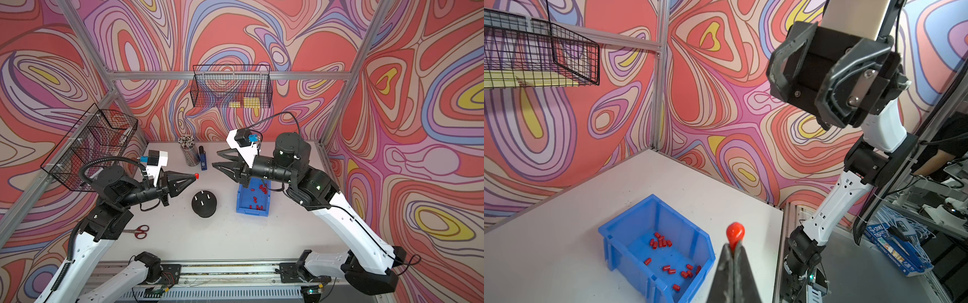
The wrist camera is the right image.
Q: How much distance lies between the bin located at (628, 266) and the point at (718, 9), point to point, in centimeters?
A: about 80.5 centimeters
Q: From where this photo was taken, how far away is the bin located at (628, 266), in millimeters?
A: about 423 millimeters
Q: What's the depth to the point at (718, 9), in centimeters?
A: about 69.0 centimeters
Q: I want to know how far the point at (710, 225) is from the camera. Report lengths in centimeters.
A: about 64.8 centimeters
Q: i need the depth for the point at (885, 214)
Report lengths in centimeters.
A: about 88.8 centimeters
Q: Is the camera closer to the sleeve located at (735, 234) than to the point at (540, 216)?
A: yes
